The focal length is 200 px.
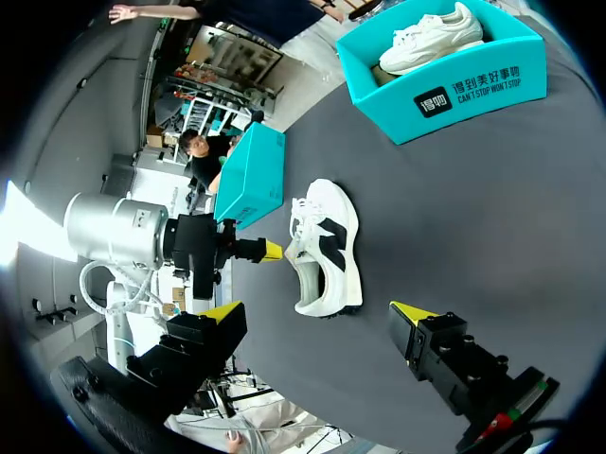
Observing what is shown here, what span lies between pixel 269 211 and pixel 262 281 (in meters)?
0.246

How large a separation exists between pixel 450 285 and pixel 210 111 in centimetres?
380.4

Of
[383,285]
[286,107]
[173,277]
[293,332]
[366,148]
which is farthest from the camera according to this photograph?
[173,277]

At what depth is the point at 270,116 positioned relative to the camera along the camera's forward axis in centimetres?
289.5

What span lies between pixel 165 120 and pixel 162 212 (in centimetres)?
360.6

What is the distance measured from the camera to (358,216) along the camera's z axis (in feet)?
1.307

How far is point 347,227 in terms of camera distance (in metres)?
0.382

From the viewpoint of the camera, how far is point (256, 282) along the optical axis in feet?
2.310

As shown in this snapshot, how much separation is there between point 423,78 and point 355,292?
1.227 feet

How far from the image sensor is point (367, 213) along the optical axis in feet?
1.251

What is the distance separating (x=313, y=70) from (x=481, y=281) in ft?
10.411

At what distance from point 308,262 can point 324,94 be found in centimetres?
224.5

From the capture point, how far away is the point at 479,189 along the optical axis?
0.224 m

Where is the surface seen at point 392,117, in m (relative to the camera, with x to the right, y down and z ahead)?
(0.122, -0.189, 0.270)

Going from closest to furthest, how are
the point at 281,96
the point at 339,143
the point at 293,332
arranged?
the point at 339,143 → the point at 293,332 → the point at 281,96

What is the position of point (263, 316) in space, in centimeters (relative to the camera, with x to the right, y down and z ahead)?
(-19.0, 29.3, 63.7)

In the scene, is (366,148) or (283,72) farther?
(283,72)

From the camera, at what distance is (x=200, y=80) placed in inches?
78.88

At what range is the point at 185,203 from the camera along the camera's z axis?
3.893 metres

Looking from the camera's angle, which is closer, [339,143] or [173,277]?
[339,143]

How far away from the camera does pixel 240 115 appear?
2.761m

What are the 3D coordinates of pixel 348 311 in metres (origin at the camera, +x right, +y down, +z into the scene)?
(0.063, 0.159, 0.377)

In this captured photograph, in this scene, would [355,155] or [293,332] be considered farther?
[293,332]
